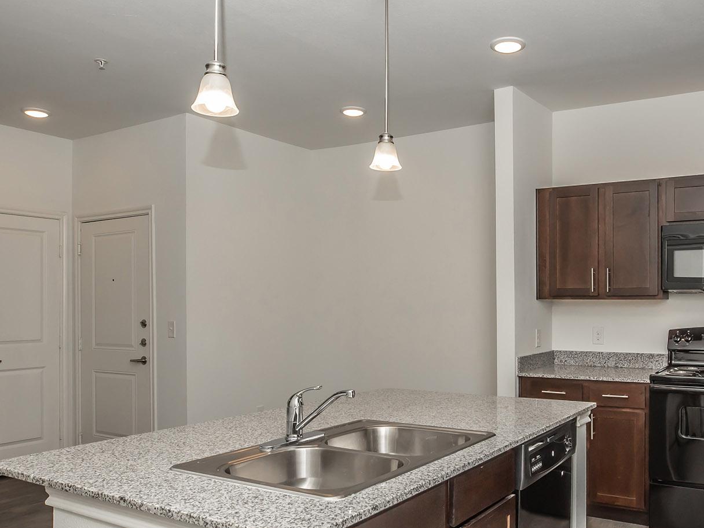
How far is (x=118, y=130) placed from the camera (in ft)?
18.0

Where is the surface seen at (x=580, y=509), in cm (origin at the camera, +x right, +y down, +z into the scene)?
(95, 102, 263)

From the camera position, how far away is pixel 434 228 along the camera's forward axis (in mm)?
5253

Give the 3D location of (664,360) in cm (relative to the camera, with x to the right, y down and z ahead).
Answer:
(200, 62, 405)

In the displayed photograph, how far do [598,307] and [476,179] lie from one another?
4.43 ft

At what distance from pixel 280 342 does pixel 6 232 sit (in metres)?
2.15

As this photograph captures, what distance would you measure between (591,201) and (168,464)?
3.13m

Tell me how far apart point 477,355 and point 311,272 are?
174cm

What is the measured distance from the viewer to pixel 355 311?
5764mm

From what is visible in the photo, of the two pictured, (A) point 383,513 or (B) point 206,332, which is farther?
(B) point 206,332

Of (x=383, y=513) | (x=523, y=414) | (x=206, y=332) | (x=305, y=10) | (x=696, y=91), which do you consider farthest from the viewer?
(x=206, y=332)

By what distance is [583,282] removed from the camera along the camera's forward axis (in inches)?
161

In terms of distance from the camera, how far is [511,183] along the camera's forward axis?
4.09 metres

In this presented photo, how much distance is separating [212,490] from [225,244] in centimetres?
370

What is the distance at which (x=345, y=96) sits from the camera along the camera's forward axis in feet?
14.6

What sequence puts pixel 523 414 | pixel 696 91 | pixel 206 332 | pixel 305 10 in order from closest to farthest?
pixel 523 414, pixel 305 10, pixel 696 91, pixel 206 332

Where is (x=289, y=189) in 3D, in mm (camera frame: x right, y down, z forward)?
(-485, -612, 5824)

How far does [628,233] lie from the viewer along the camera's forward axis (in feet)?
12.9

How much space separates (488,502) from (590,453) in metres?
2.12

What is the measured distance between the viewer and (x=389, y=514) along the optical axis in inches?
60.7

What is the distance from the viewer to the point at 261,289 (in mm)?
5511

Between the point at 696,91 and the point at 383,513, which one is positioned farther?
the point at 696,91

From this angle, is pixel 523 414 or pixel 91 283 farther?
pixel 91 283
